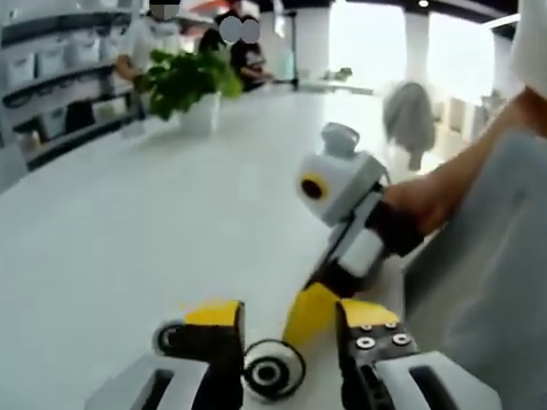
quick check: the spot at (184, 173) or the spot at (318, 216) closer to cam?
The spot at (318, 216).
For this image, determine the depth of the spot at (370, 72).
Approx. 414.5 cm.
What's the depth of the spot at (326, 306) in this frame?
Approx. 15.5 cm.
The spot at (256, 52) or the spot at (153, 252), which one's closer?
The spot at (153, 252).
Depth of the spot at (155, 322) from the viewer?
Approx. 19.6 cm.
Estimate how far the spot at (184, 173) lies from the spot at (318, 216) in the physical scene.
Approx. 34.7 cm.
